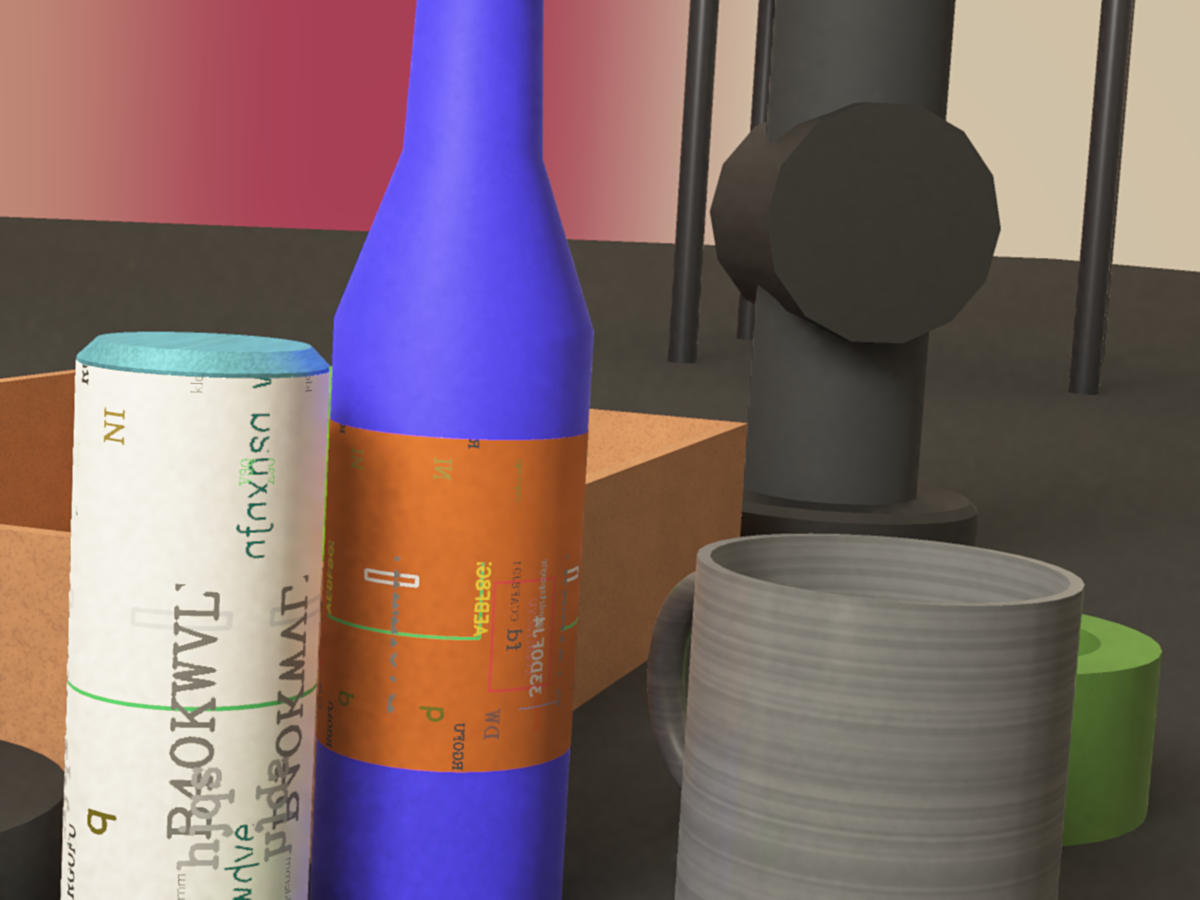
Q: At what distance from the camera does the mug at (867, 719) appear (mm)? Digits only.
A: 461
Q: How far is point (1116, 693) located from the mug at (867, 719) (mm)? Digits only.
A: 160
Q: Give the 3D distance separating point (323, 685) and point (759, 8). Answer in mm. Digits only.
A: 2009
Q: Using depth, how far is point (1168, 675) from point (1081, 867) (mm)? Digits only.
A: 260
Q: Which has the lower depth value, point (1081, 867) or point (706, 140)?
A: point (1081, 867)
